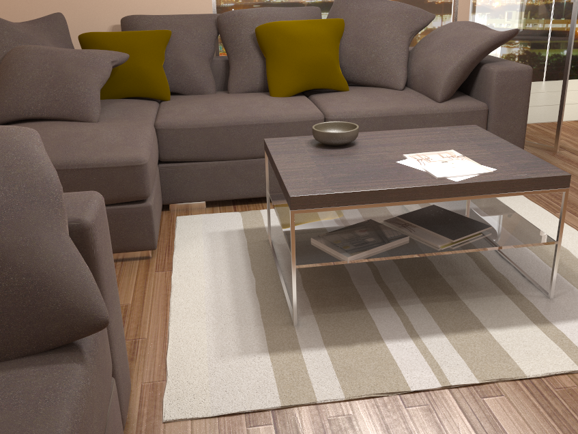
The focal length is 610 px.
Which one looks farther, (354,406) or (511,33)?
(511,33)

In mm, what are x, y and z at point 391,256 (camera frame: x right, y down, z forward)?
(404, 154, 2393)

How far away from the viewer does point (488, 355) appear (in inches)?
87.0

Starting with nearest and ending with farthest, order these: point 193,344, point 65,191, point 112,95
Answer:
point 193,344, point 65,191, point 112,95

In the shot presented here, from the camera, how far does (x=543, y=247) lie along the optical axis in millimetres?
3034

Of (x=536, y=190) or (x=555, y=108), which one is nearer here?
(x=536, y=190)

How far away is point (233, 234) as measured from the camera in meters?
3.30

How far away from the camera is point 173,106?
3.81m

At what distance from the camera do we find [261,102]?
3760mm

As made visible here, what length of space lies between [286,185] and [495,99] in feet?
6.41

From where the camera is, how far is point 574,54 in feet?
28.5

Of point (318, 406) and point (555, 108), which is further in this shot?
point (555, 108)

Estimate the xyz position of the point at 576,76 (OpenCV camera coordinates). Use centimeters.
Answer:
(418, -204, 879)

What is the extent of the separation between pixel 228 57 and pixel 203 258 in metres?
1.79

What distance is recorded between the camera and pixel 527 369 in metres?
2.13

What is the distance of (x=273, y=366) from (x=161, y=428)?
1.49 feet

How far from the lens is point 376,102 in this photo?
147 inches

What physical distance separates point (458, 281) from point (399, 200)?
658 millimetres

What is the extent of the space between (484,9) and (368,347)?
3552 mm

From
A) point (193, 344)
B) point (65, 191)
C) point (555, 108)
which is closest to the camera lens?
point (193, 344)

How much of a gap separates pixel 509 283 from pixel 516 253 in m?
0.34

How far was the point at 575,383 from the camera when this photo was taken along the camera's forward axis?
2.07 meters

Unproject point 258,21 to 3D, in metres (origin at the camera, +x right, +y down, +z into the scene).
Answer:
(-0.21, -1.35, 4.14)
